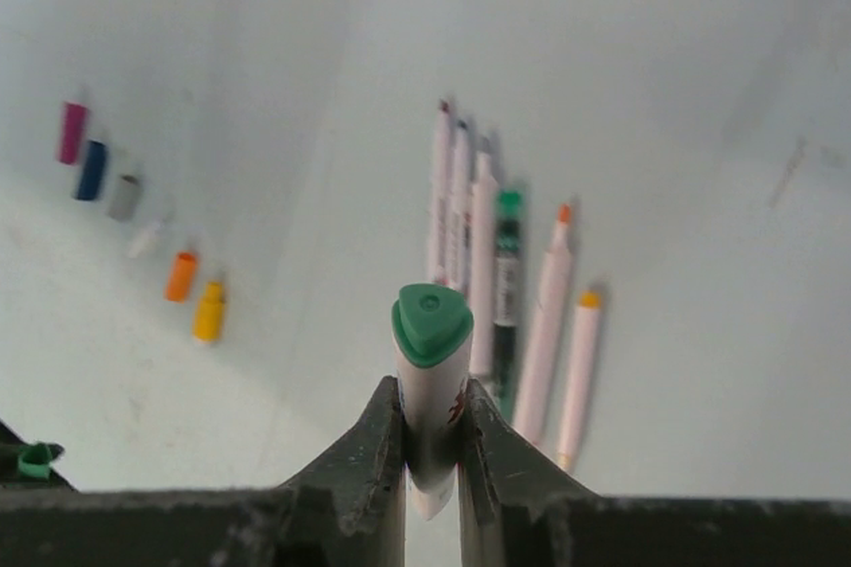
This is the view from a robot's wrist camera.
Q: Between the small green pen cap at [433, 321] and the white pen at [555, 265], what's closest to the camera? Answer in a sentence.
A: Out of the small green pen cap at [433, 321] and the white pen at [555, 265], closest to the camera is the small green pen cap.
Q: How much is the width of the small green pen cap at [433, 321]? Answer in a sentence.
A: The width across the small green pen cap at [433, 321] works out to 1.4 centimetres.
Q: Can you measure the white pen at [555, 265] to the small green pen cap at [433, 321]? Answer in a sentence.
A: A straight line from the white pen at [555, 265] to the small green pen cap at [433, 321] would be 15.4 centimetres long.
